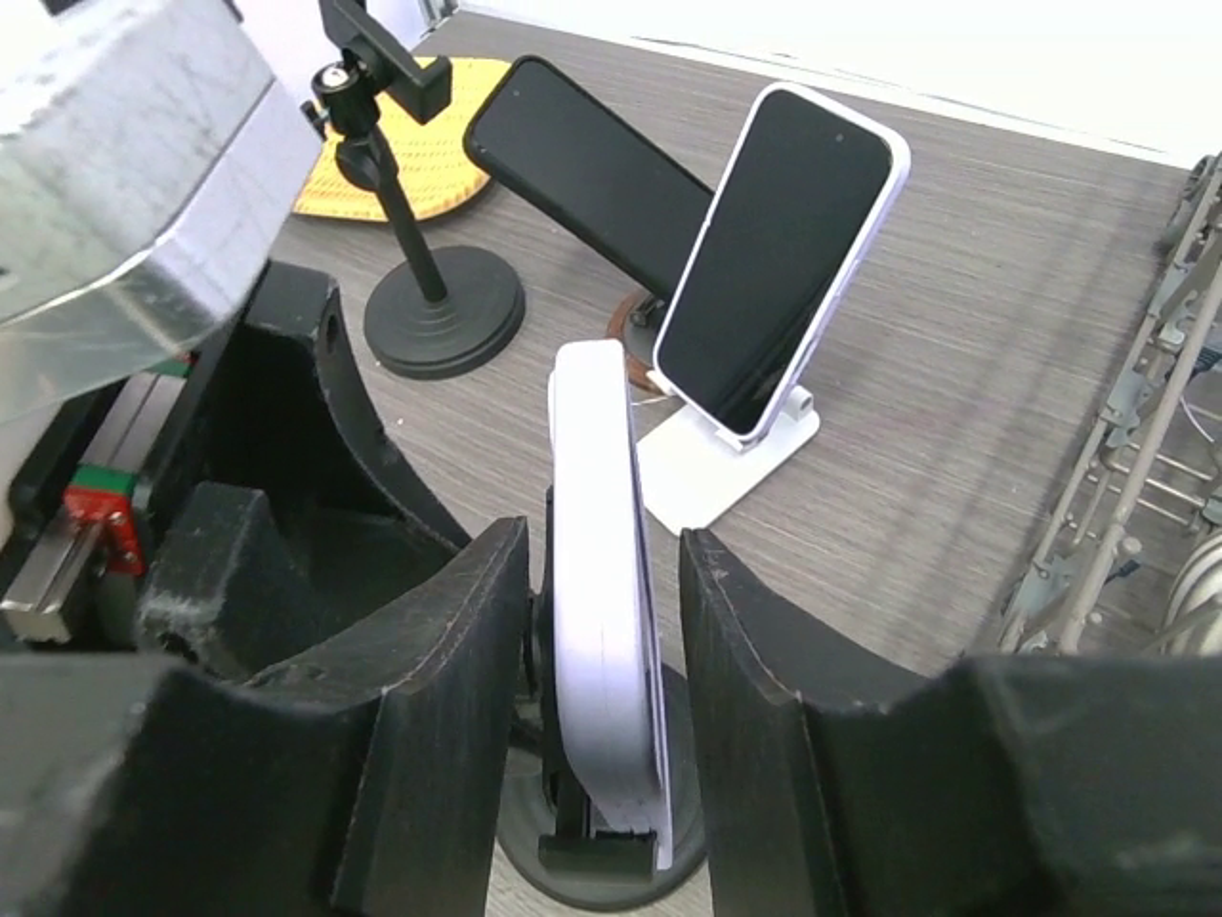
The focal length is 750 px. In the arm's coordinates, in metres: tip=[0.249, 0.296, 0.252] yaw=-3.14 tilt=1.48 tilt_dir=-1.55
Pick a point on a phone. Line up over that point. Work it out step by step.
Phone: pixel (604, 574)
Going straight down, the gripper lands at: (599, 547)
Gap right in the image ~ 0.007 m
Gap up in the image ~ -0.022 m
Image right, in the arm's axes = (cos(yaw), sin(yaw)) = (cos(-3.14), sin(-3.14)) = (-1.000, -0.002)
Image up, in the arm's axes = (-sin(yaw), cos(yaw)) = (0.002, -1.000)
Move = gap right * image right + gap up * image up = 0.007 * (-1.000, -0.002) + (-0.022) * (0.002, -1.000) = (-0.007, 0.022) m
Goal = tip + move = (0.249, 0.296) + (-0.007, 0.022) = (0.242, 0.318) m
Distance to move = sqrt((-0.007)**2 + 0.022**2) = 0.023 m
Lined up to begin with (within 0.02 m)? 0.023 >= 0.02, so no
